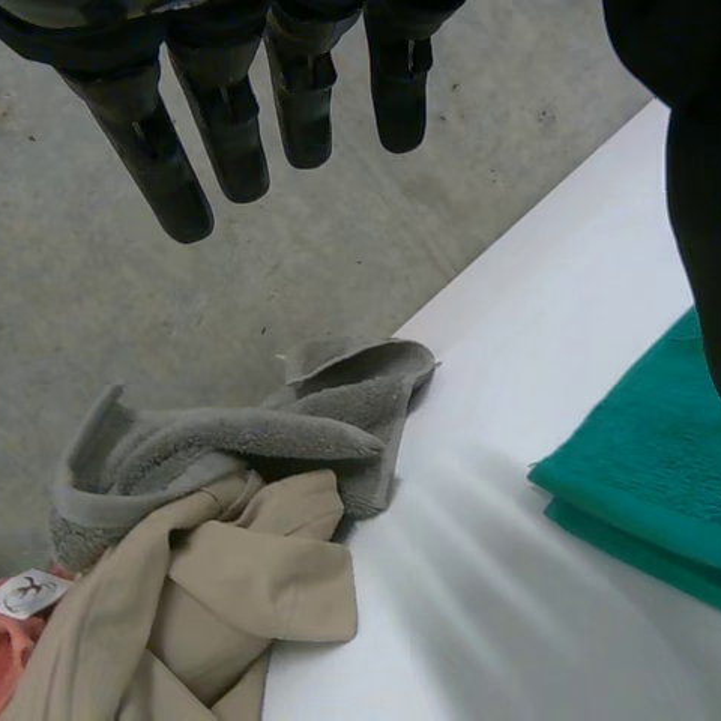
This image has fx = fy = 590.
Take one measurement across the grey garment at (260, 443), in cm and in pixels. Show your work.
Physical size: about 22.9 cm
Opposite edges: (55, 482), (405, 417)
Apparent size = sqrt((405 - 55)^2 + (482 - 417)^2) = 356 px
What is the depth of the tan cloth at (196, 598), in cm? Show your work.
Physical size: about 14.1 cm
Opposite edges: (61, 603), (354, 593)
Apparent size = sqrt((354 - 61)^2 + (603 - 593)^2) = 293 px
Depth = focal length * physical size / apparent size = 590 * 14.1 / 293 = 28.4 cm
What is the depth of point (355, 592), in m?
0.315
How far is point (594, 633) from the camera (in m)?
0.207
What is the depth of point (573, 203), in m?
0.619
